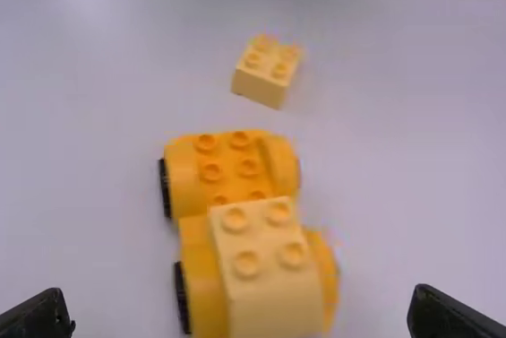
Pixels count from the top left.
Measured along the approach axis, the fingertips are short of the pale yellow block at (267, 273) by 2.0 centimeters.
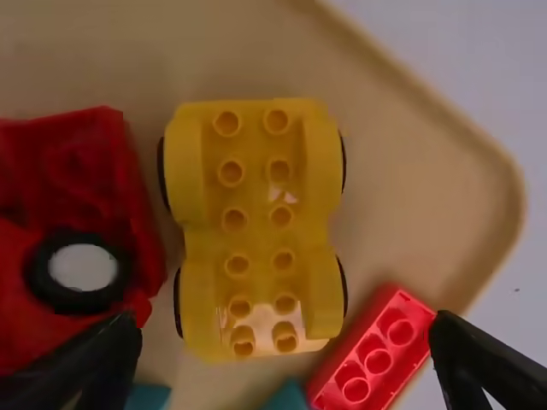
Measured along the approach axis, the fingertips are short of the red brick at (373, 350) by 3.2 centimeters.
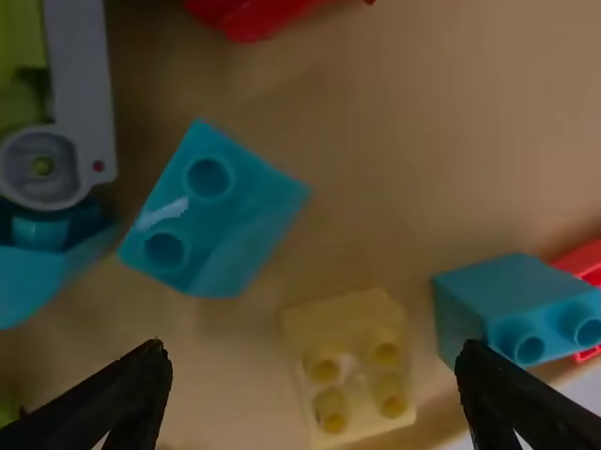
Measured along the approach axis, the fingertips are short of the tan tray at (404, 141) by 3.5 centimeters.
